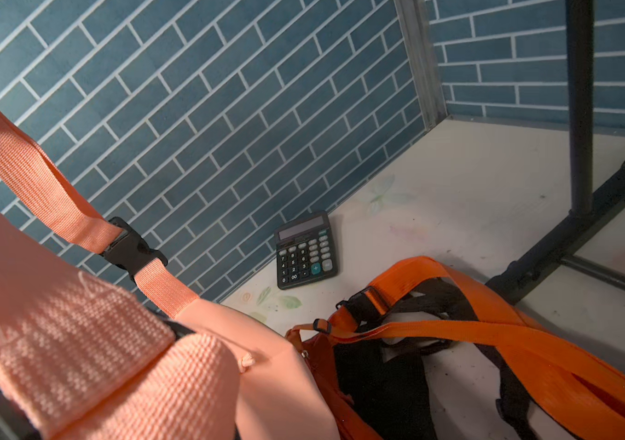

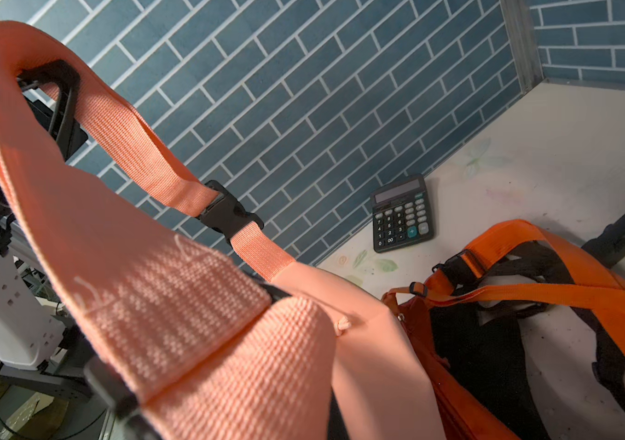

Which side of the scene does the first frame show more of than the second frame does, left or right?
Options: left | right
right
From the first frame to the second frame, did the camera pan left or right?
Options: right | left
left
